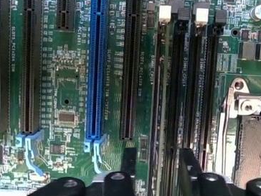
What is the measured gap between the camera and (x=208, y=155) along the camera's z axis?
18.2 centimetres

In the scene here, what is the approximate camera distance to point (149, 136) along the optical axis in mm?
183

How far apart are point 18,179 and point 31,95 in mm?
60

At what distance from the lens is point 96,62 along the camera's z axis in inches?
6.63

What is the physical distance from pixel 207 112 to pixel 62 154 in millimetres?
97

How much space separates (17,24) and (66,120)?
2.67 inches

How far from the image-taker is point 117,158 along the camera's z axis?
7.36 inches

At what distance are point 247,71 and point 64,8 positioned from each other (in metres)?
0.118

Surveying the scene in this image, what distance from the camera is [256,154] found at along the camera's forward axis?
0.591 feet

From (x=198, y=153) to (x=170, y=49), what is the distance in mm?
68

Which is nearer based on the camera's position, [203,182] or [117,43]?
[203,182]

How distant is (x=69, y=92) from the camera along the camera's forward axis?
18.1 centimetres

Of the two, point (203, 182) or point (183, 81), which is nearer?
point (203, 182)

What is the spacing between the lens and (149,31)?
0.172m

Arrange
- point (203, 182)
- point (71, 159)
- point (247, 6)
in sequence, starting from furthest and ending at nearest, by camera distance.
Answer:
point (71, 159), point (247, 6), point (203, 182)

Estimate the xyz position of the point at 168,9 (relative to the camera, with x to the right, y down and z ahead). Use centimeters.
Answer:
(2.1, -4.9, 15.2)

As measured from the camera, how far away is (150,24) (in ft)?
0.559

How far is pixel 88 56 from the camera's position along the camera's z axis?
0.568 ft

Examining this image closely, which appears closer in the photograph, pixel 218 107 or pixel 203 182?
pixel 203 182

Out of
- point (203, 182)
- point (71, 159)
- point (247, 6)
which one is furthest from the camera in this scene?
point (71, 159)

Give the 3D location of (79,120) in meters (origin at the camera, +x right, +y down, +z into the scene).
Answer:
(-0.033, 0.014, 0.184)

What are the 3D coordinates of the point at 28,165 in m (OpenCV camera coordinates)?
(-0.061, 0.040, 0.173)

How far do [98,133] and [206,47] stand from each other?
0.084 m
